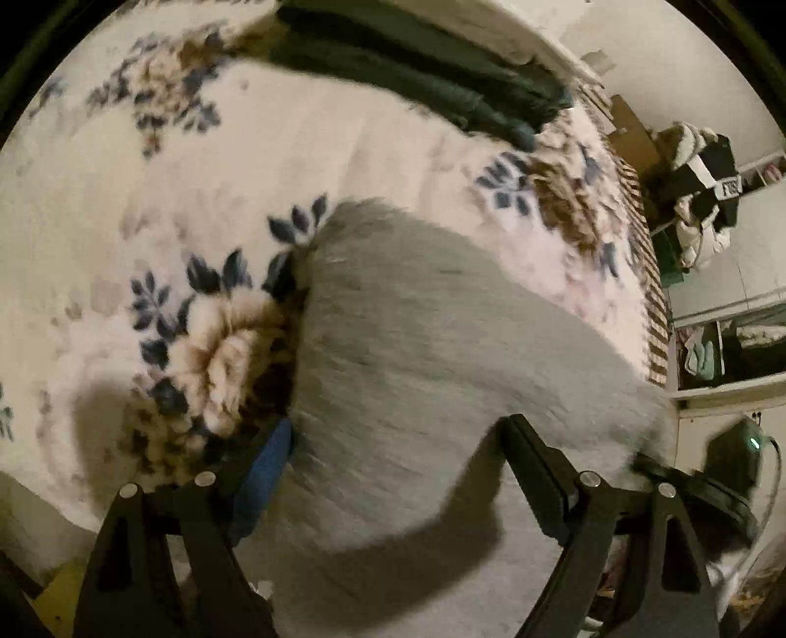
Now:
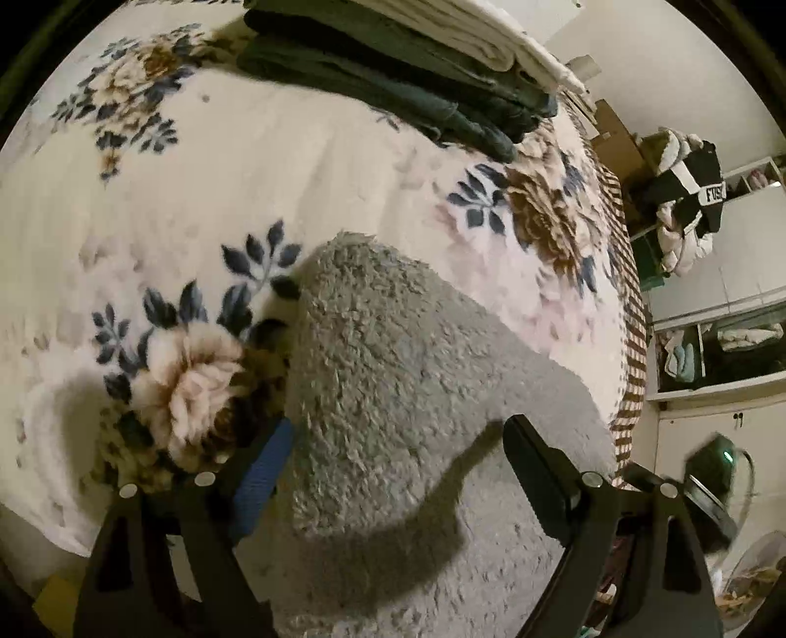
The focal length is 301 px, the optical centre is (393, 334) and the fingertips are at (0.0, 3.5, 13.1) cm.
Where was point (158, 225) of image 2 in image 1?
[203, 197]
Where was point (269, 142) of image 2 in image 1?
[308, 125]
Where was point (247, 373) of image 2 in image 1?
[289, 339]
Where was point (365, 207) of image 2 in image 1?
[401, 187]
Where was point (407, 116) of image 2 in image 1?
[436, 106]
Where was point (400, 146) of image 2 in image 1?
[430, 133]
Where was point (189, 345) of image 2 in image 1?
[231, 311]
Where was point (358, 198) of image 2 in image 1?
[394, 178]
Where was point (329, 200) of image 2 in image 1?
[368, 179]
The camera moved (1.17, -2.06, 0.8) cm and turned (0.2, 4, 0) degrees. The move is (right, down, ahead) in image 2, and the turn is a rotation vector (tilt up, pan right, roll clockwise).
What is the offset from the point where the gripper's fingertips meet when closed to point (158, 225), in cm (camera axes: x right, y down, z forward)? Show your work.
Same point in image 1: (203, 197)
Lens distortion: too large to triangulate
Depth by eye ≈ 13.0 cm
Right of the camera ≈ -14.1 cm
Down from the camera ≈ -6.5 cm
From the fingertips = (right, down, depth) - fingertips = (-14.1, -6.5, 13.0) - (0.0, 3.5, 13.1) = (-14.1, -10.0, -0.1) cm
If I closed now, would that point be between the fingertips? no
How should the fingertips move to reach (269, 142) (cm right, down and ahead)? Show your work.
Same point in image 1: (308, 125)
Lens distortion: too large to triangulate
Depth by eye ≈ 17.0 cm
Right of the camera ≈ -8.9 cm
Down from the camera ≈ -13.8 cm
From the fingertips = (right, down, depth) - fingertips = (-8.9, -13.8, 17.0) - (0.0, 3.5, 13.1) = (-8.9, -17.3, 3.9) cm
If I closed now, would that point be between the fingertips? no
